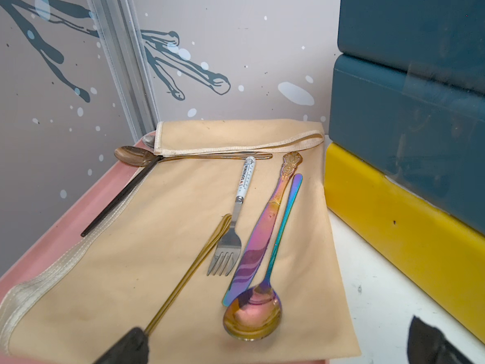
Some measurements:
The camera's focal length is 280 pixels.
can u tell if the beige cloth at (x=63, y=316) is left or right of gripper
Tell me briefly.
My answer: left.
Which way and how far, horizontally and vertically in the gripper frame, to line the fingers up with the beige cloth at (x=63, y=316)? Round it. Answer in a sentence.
Go 16 centimetres left and 9 centimetres down.
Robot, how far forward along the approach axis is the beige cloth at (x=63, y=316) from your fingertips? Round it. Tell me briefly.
8 centimetres from the fingertips.
